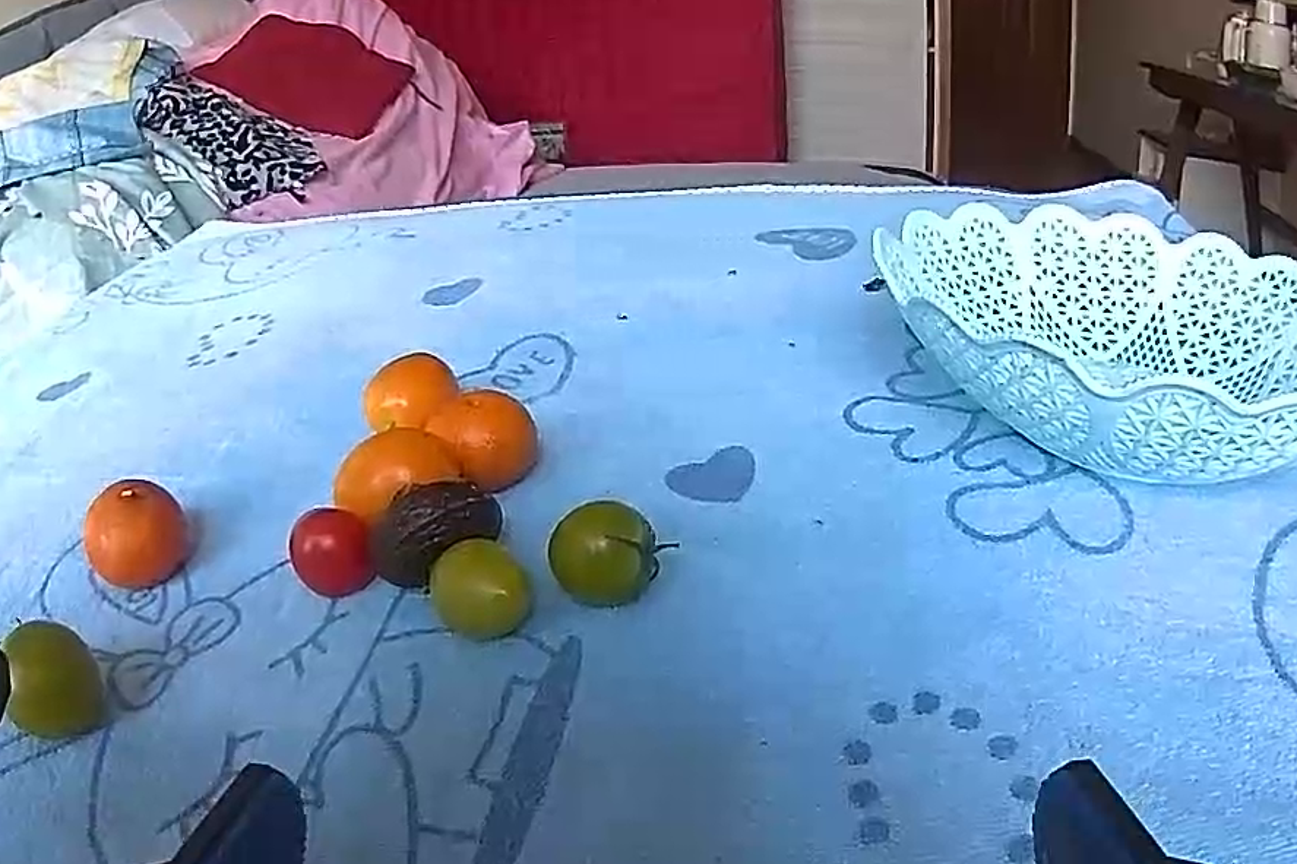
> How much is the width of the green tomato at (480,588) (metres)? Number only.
0.03
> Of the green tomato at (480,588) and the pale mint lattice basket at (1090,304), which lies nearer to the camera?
green tomato
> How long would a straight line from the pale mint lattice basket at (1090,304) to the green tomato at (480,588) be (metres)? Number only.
0.31
